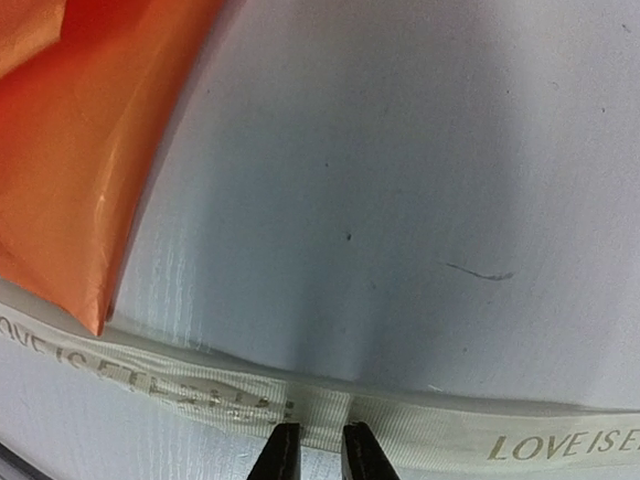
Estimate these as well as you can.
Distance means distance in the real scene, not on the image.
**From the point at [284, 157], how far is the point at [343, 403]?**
Close to 2.5 in.

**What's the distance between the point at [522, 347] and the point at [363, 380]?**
Looks like 1.6 in.

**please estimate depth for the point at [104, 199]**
Approximately 3.2 in.

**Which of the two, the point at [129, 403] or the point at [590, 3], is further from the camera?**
The point at [129, 403] is deeper.

